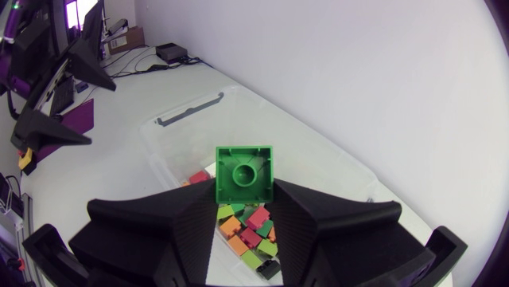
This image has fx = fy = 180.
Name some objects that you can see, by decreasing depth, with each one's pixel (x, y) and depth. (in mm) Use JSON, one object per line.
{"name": "cardboard box", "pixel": [134, 37], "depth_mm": 1544}
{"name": "red toy block", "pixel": [200, 176], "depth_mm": 333}
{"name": "clear plastic bin", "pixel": [177, 151], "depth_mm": 285}
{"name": "orange toy block", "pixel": [231, 226], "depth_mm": 267}
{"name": "red toy block", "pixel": [261, 215], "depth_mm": 265}
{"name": "red toy block", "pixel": [249, 237], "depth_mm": 254}
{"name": "orange toy block", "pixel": [235, 242], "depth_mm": 246}

